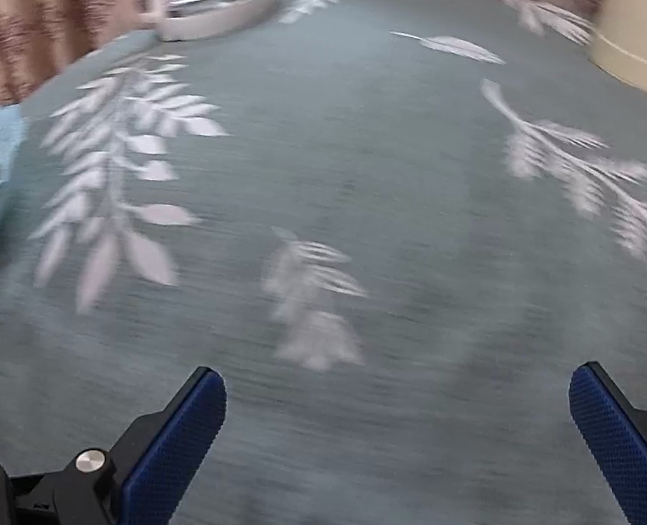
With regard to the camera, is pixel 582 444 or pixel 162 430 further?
pixel 582 444

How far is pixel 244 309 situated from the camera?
180 millimetres

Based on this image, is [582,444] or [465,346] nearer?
[582,444]

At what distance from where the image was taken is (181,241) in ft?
0.696

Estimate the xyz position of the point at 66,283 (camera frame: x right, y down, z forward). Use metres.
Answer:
(-0.139, 0.012, 0.201)

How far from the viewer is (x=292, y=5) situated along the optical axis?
45.9 centimetres

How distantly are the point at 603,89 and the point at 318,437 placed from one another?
33.6cm

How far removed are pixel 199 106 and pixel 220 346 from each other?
0.684ft

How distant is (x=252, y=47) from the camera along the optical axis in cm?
37.1

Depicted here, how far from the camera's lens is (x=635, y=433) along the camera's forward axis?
0.219ft

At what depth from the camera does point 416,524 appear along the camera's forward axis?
0.113m

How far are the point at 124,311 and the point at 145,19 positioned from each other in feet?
1.257

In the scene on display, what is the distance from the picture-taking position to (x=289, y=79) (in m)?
0.314

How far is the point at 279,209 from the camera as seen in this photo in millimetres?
219

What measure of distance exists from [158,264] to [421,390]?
0.137 m

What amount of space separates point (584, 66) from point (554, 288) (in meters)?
0.278

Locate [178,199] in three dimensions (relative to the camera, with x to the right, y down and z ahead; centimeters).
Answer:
(-8.4, -3.5, 23.5)

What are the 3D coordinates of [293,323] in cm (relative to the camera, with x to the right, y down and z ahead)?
(-1.2, 2.4, 17.3)

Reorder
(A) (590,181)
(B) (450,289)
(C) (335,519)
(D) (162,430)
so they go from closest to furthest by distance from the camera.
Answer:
1. (D) (162,430)
2. (C) (335,519)
3. (B) (450,289)
4. (A) (590,181)

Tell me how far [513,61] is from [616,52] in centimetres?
10.6

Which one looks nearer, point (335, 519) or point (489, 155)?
point (335, 519)

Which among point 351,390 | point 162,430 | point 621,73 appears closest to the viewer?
point 162,430

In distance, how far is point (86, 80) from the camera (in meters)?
0.379
